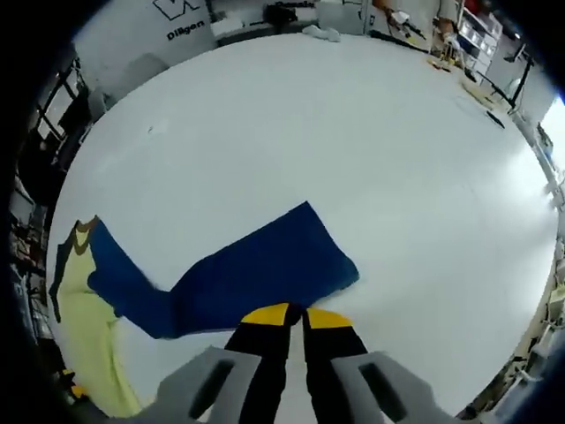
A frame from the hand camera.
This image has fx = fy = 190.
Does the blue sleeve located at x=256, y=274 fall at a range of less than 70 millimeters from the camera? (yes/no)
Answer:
no
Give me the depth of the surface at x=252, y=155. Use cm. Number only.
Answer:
19.9
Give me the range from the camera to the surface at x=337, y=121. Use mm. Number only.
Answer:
216
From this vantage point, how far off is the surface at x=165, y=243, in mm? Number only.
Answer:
165
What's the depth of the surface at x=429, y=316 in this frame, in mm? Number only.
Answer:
123
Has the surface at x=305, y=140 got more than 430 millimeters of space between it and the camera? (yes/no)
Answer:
no
